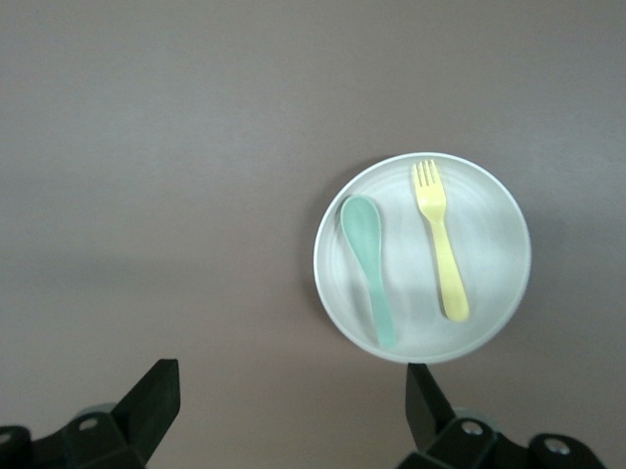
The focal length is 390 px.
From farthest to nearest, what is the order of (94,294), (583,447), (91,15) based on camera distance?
1. (94,294)
2. (91,15)
3. (583,447)

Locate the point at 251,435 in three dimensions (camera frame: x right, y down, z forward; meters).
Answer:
(-0.066, 0.216, 0.410)

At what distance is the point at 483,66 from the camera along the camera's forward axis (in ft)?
1.15

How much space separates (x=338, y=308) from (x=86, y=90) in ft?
1.04

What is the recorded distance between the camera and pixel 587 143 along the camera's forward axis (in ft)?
1.17

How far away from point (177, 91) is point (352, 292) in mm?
254

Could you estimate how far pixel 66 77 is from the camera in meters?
0.36

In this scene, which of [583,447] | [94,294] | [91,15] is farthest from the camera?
[94,294]

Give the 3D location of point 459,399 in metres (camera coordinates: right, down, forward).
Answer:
(0.154, 0.174, 0.399)

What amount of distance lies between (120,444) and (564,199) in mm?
407

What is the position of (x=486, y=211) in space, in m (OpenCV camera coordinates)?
(0.166, -0.022, 0.366)

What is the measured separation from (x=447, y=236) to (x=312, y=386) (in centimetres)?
20.6

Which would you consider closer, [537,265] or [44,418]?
[537,265]

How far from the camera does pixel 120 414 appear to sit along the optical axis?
11.4 cm

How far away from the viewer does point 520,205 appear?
36.9 cm

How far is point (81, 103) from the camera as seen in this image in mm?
366

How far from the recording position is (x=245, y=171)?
1.216 feet

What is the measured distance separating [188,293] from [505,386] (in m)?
0.34

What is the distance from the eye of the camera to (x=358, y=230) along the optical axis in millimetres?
368

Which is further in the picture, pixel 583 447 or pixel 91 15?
pixel 91 15

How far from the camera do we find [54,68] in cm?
36.1

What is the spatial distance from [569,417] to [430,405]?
0.39 m

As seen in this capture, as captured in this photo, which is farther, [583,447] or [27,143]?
[27,143]
